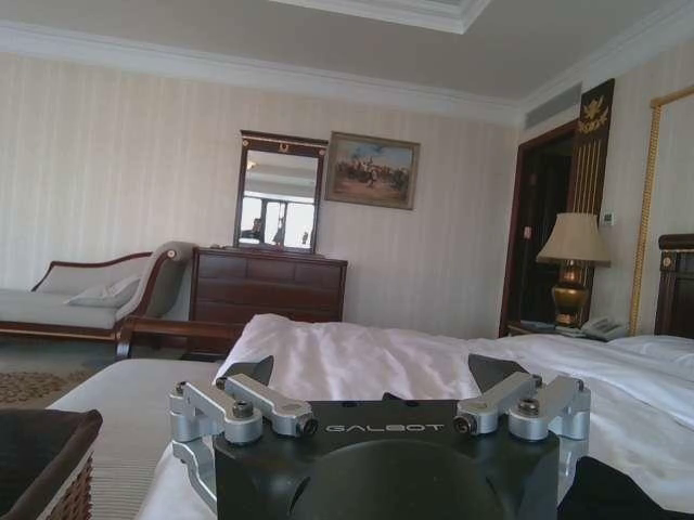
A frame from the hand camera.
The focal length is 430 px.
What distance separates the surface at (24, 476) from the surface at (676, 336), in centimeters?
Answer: Straight line: 259.6 cm.
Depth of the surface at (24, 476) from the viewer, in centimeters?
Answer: Depth: 56.8 cm.
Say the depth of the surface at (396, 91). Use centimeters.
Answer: It's about 377.0 cm away.
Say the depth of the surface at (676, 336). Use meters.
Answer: Close to 2.126 m.
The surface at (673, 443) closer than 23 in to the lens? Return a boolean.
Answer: False
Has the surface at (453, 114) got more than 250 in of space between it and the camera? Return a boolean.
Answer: False
